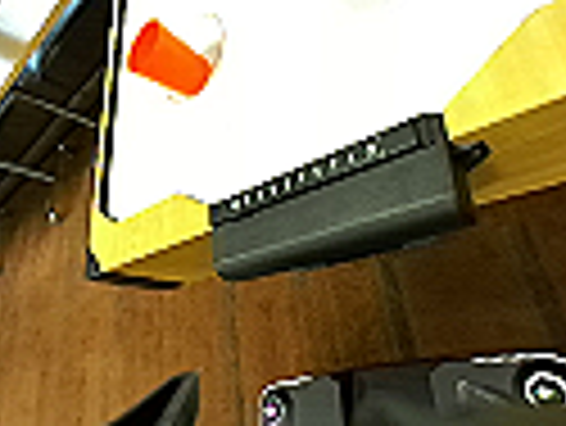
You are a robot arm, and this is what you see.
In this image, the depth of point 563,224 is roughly 0.91 meters.
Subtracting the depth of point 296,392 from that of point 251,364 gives 0.47 meters.
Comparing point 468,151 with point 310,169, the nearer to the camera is point 468,151.
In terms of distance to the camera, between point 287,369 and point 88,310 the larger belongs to point 88,310.
